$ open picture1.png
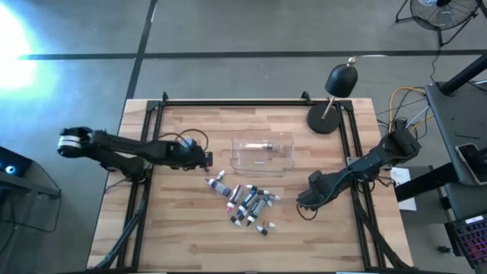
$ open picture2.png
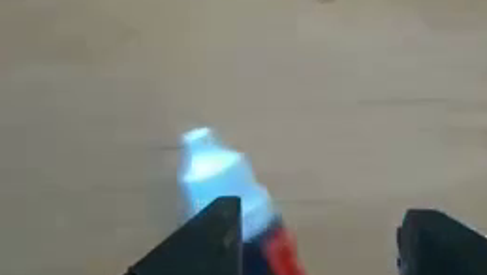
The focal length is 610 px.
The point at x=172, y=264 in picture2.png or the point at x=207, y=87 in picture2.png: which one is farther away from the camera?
Farther: the point at x=207, y=87 in picture2.png
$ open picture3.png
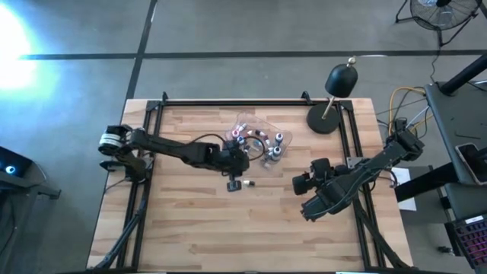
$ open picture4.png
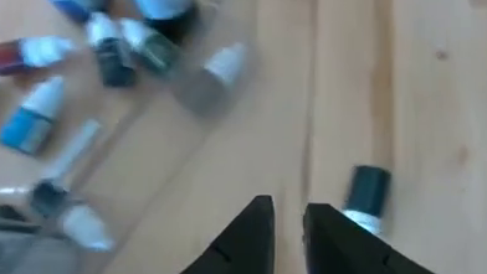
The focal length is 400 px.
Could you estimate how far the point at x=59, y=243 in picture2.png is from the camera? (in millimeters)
Around 135 millimetres.
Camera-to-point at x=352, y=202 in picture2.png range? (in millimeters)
The camera is 162 millimetres from the point at x=352, y=202 in picture2.png.
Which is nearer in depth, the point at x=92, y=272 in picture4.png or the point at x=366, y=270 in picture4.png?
Should be the point at x=366, y=270 in picture4.png.
